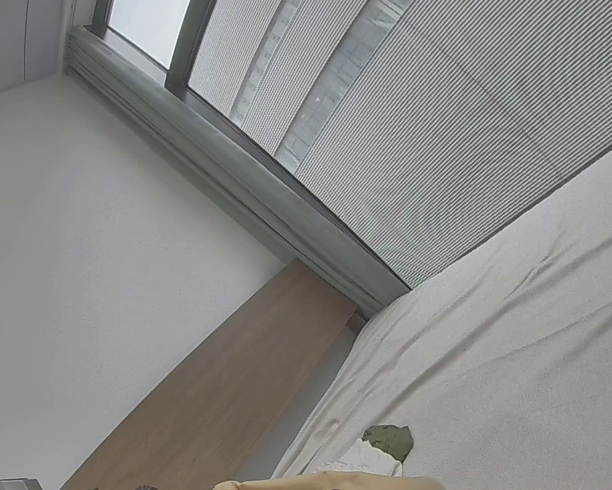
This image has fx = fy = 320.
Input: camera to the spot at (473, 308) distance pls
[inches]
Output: 27.7in
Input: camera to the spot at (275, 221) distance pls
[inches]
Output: 59.5in
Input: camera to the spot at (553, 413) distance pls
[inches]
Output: 11.3in
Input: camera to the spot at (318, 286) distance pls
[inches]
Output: 60.4in
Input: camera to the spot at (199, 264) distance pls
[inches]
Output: 56.4in
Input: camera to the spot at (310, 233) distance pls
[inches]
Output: 56.7in
